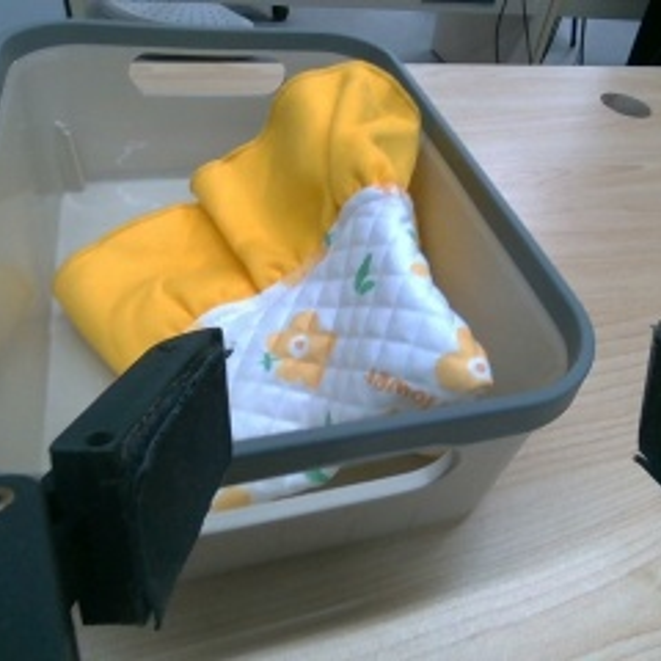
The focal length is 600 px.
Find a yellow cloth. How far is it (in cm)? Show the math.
Location: (196, 254)
Edges: (89, 339), (400, 92)
Apparent span = √((400 - 89)² + (339 - 92)²) = 397 px
Actual span ≈ 17.1 cm
Distance from the camera = focal length · actual span / apparent span = 600 · 17.1 / 397 = 25.8 cm
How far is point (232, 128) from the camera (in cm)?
35.4
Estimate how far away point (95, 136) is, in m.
0.329
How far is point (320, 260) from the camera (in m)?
0.242
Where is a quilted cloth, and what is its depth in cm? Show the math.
Location: (282, 260)
Edges: (76, 323), (418, 226)
Apparent span = √((418 - 76)² + (323 - 226)²) = 355 px
Actual span ≈ 14.5 cm
Distance from the camera = focal length · actual span / apparent span = 600 · 14.5 / 355 = 24.5 cm
